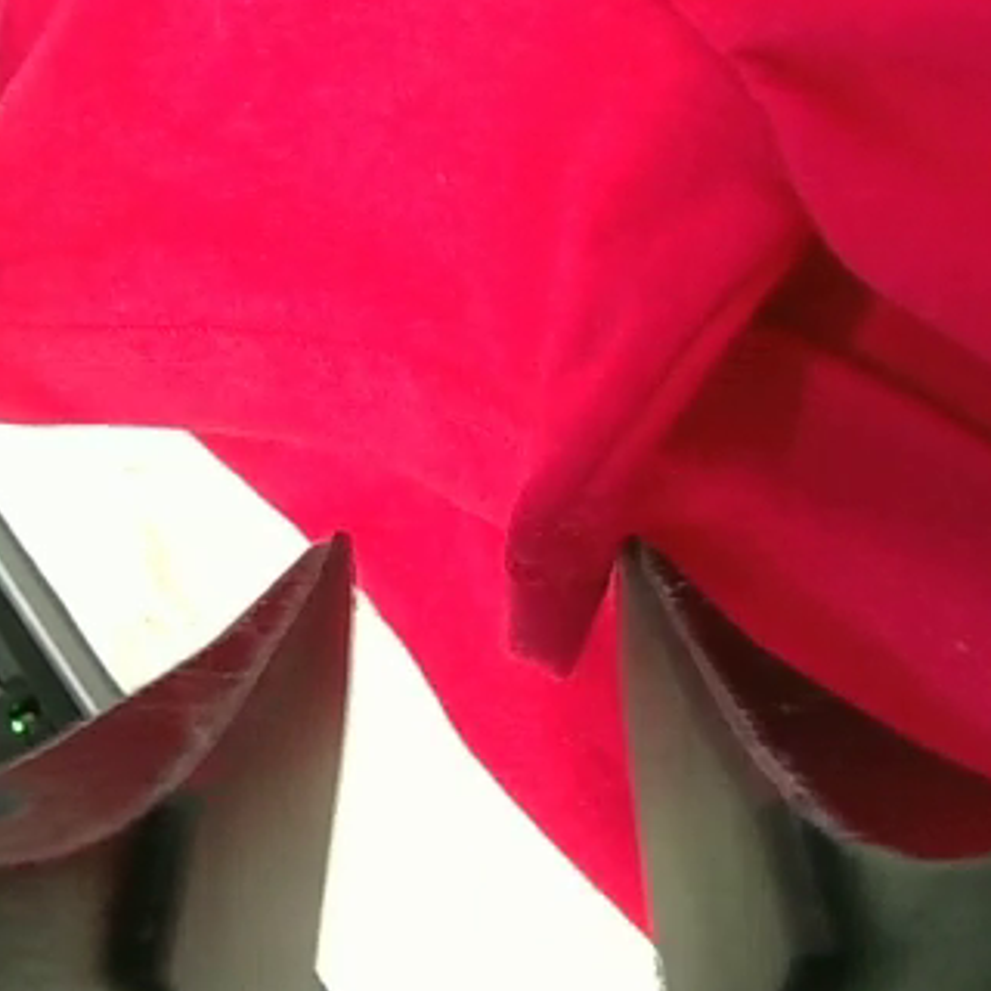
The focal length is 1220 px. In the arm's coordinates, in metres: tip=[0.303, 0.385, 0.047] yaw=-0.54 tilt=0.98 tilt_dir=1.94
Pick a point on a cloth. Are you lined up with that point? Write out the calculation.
Cloth: at (859, 134)
Spot straight below the gripper: (536, 550)
Error right in the image ≈ 0.035 m
Error up in the image ≈ 0.055 m
Image right, in the arm's axes = (cos(yaw), sin(yaw)) = (cos(-0.54), sin(-0.54)) = (0.858, -0.514)
Image up, in the arm's axes = (-sin(yaw), cos(yaw)) = (0.514, 0.858)
Move = error right * image right + error up * image up = 0.035 * (0.858, -0.514) + 0.055 * (0.514, 0.858) = (0.058, 0.029) m
Target = tip + move = (0.303, 0.385) + (0.058, 0.029) = (0.361, 0.414) m
Distance to move = sqrt(0.058^2 + 0.029^2) = 0.065 m
Lined up (within 0.02 m)? 0.065 >= 0.02, so no
